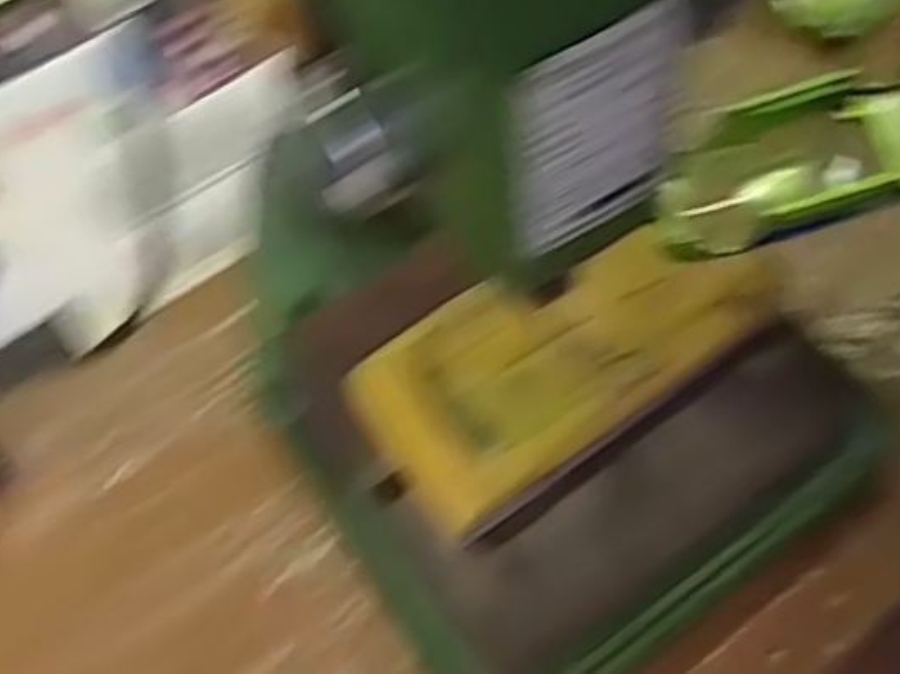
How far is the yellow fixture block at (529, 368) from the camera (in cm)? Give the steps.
Opposite edges: (415, 502), (746, 255)
Real size ≈ 16.5 cm
Size in pixels = sqrt((746 - 415)^2 + (502 - 255)^2) = 413 px
Focal length ≈ 980 px
Depth = focal length * real size / size in pixels = 980 * 16.5 / 413 = 39.2 cm
